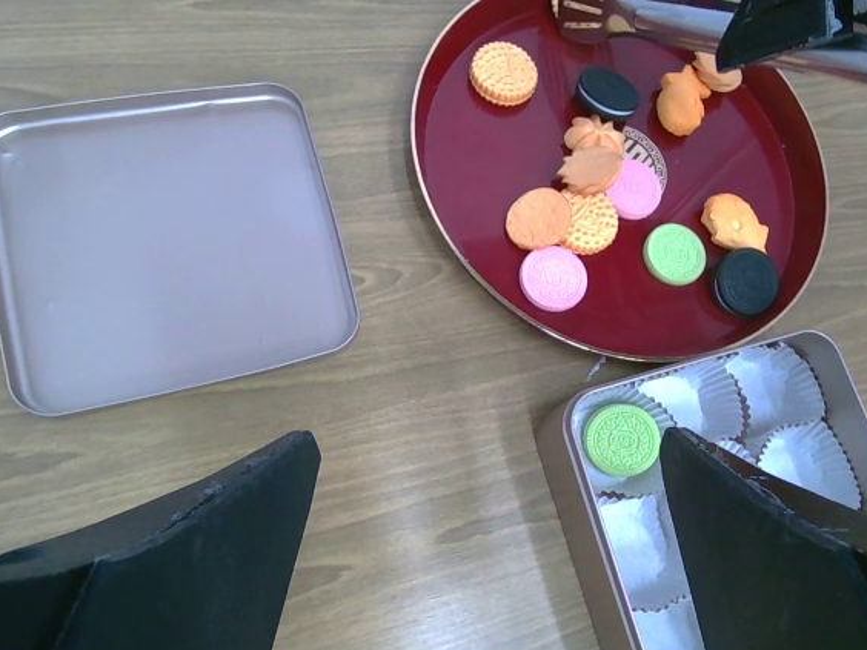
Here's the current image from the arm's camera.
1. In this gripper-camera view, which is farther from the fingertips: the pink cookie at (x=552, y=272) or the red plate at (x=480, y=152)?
red plate
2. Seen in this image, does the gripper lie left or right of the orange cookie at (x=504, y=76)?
left
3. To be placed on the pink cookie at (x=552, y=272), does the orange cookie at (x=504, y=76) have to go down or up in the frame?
down
